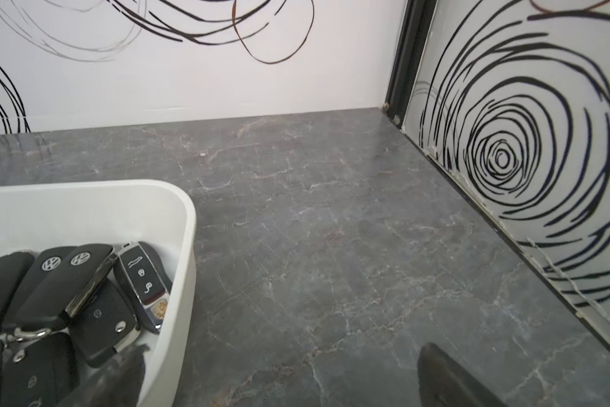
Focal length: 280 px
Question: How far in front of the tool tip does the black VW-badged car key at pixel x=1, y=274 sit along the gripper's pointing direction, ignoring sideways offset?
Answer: About 9.7 cm, forward only.

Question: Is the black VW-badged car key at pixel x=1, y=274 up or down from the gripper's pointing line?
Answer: Go down.

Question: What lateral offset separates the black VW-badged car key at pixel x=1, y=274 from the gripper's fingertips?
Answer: It comes to 21.1 cm left.

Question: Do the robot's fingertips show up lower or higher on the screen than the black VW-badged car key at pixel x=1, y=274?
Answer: In the picture, the robot's fingertips appear lower than the black VW-badged car key at pixel x=1, y=274.

